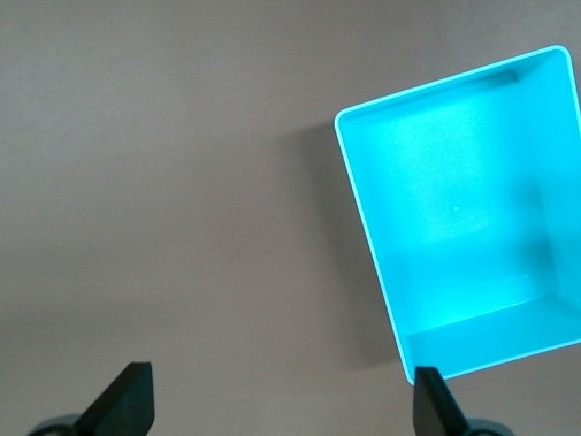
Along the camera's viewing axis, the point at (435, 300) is 23 in out.
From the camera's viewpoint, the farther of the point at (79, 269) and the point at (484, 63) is the point at (79, 269).
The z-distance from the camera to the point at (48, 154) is 22 in.
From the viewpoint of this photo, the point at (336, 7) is 20 in away.
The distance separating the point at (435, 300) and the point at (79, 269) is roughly 18 in.
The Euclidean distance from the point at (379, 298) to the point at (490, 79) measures 12 in.
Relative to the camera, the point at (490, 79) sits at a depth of 20 in.
